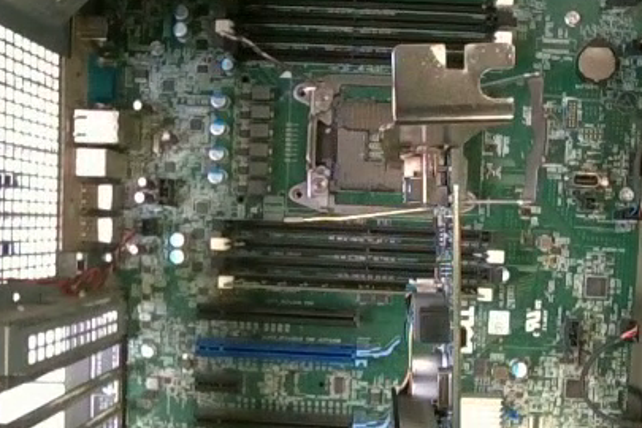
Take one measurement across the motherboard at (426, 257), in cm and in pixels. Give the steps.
Actual size ≈ 28.8 cm
Edges: (116, 257), (636, 257)
Size in the image = 636 − 116 = 520 px
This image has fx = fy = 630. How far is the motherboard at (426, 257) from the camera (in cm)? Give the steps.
Distance from the camera = focal length × actual size / size in the image = 630 × 28.8 / 520 = 34.9 cm
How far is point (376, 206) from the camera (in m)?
0.34
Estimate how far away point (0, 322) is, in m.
0.25
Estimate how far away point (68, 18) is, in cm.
29.8
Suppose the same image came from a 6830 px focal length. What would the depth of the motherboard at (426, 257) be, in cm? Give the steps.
Distance from the camera = focal length × actual size / size in the image = 6830 × 28.8 / 520 = 378.3 cm
